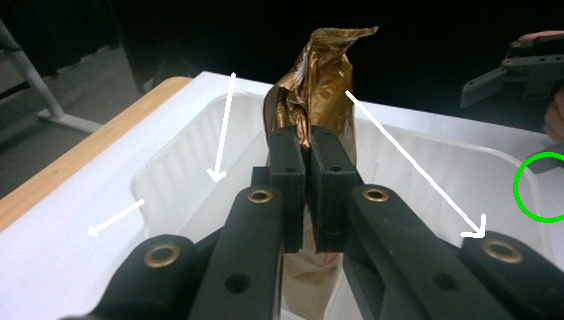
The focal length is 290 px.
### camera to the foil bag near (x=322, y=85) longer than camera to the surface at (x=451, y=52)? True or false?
false

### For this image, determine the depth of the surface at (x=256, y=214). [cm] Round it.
7

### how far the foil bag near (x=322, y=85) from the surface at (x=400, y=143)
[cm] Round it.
12

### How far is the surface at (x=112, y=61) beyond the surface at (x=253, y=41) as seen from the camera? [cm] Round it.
88

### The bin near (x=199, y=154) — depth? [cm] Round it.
24

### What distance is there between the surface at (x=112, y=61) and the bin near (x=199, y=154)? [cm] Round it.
234

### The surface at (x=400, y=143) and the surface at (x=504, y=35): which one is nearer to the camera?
surface at (x=400, y=143)

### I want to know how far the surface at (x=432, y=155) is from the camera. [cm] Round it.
21

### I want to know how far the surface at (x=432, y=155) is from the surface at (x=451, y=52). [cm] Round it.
87

